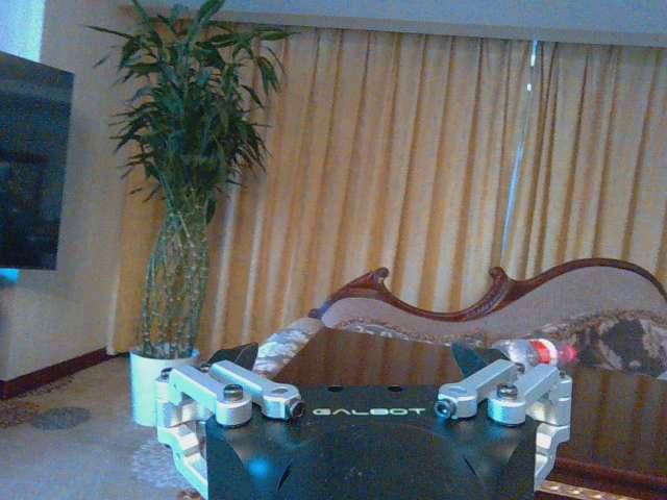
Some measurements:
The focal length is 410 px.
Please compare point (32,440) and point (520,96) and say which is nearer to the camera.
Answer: point (32,440)
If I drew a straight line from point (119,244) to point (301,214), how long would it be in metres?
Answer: approx. 1.3 meters
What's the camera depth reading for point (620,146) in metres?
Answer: approx. 2.4 meters
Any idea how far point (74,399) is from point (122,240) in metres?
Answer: approx. 1.1 meters
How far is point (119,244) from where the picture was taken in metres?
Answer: approx. 2.8 meters
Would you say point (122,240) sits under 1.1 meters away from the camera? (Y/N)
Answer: N
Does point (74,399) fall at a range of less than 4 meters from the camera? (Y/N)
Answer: Y
